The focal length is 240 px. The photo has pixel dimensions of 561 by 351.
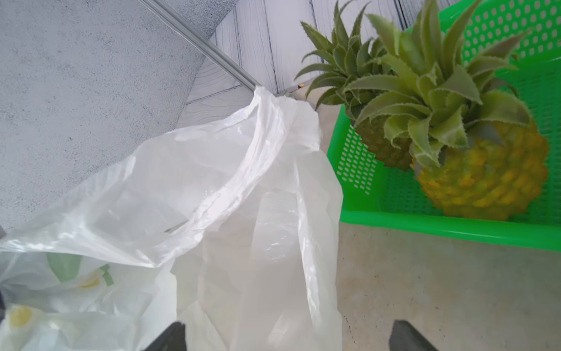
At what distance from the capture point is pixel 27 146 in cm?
56.6

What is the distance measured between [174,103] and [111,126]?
0.171 metres

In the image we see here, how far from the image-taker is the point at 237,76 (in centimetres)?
80.6

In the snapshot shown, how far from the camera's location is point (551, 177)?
22.2 cm

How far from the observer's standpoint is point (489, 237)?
0.175m

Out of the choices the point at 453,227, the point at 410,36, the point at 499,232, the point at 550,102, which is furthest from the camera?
the point at 550,102

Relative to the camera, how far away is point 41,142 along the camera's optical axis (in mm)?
578

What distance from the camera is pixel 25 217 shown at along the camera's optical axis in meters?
0.563

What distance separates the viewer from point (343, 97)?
267 millimetres

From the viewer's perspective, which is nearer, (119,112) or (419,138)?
(419,138)

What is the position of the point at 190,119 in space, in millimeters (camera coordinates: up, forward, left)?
(156, 758, 275)

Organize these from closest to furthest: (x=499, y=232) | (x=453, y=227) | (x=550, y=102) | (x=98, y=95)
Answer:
(x=499, y=232), (x=453, y=227), (x=550, y=102), (x=98, y=95)

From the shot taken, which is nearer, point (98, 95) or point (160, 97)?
point (98, 95)

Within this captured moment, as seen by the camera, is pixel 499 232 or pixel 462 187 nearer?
pixel 499 232

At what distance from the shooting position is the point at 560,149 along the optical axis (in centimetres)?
22.6

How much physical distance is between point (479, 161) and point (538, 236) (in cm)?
5.9

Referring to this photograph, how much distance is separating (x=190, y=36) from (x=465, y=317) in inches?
32.89

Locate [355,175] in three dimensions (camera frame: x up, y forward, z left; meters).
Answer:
(-0.001, 0.349, -0.112)

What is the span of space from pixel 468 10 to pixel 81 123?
0.764 m

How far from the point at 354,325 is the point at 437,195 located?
0.649ft

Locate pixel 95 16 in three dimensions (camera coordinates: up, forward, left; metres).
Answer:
(0.362, 0.631, 0.452)

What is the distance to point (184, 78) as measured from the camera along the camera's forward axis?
745mm

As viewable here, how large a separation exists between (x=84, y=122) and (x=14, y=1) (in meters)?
0.245
